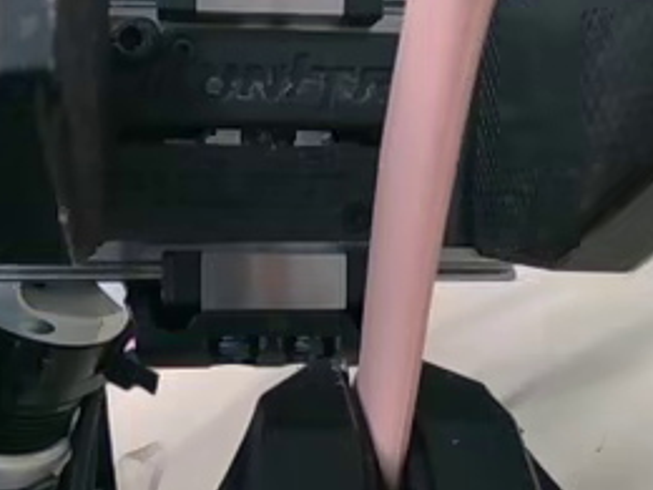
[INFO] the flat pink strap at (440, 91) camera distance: 0.069 meters
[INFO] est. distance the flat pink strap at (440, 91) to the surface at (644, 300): 0.266 meters
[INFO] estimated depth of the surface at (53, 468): 0.291 meters
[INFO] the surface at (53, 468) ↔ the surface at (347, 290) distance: 0.190 meters
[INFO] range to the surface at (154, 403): 0.448 meters
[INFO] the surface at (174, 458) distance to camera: 0.404 meters
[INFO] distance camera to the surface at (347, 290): 0.132 meters
